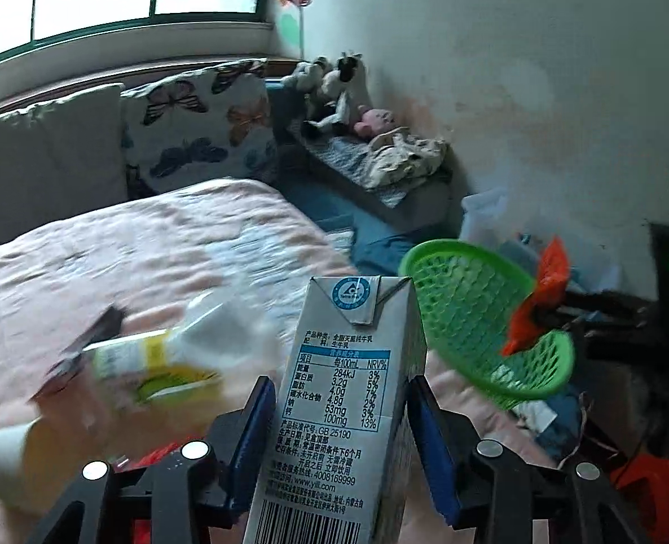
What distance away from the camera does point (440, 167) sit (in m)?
1.14

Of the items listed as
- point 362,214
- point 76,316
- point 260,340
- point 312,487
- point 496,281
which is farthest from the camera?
point 362,214

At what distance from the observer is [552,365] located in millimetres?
397

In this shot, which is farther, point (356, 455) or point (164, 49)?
point (164, 49)

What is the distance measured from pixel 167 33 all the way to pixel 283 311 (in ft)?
6.01

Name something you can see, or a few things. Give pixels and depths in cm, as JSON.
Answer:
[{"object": "pink quilted bed", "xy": [57, 263], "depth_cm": 35.2}, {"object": "boxy grey milk carton", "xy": [339, 421], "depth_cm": 9.6}]

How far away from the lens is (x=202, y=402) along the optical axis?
0.22m

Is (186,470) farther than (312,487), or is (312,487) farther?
(312,487)

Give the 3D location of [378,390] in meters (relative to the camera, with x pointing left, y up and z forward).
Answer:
(-0.013, -0.035, 0.099)

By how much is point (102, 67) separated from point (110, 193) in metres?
0.97

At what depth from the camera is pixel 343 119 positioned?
1212mm

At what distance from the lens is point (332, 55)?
1375 millimetres

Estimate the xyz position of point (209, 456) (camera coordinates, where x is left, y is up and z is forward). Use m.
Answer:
(0.029, -0.042, 0.068)

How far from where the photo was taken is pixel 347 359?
4.20 inches

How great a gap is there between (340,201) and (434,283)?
2.531ft

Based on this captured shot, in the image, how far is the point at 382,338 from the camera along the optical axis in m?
0.11

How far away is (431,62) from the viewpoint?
1.04 metres

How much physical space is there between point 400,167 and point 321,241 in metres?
0.65
